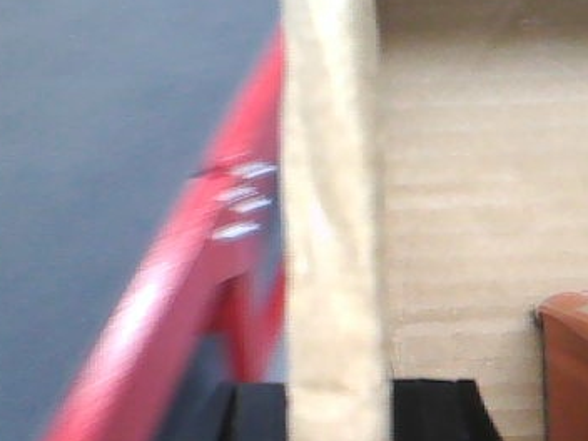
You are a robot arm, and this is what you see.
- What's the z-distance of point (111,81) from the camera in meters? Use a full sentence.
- In camera coordinates, point (111,81) has a depth of 0.85 m.
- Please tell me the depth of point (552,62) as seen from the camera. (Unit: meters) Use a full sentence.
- The camera is separated from point (552,62) by 0.25 m.
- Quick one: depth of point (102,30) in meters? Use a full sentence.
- From the viewpoint of this photo, point (102,30) is 0.96 m away.
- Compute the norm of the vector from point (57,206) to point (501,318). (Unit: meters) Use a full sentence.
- In the real scene, point (57,206) and point (501,318) are separated by 0.48 m, point to point.
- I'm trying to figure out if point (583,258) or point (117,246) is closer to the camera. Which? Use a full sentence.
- Of the two, point (583,258) and point (117,246), the one nearest the camera is point (583,258).
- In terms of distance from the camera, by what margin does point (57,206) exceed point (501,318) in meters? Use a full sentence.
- Depth-wise, point (57,206) exceeds point (501,318) by 0.41 m.
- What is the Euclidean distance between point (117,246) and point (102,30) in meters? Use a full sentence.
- The segment joining point (117,246) and point (102,30) has a length of 0.42 m.
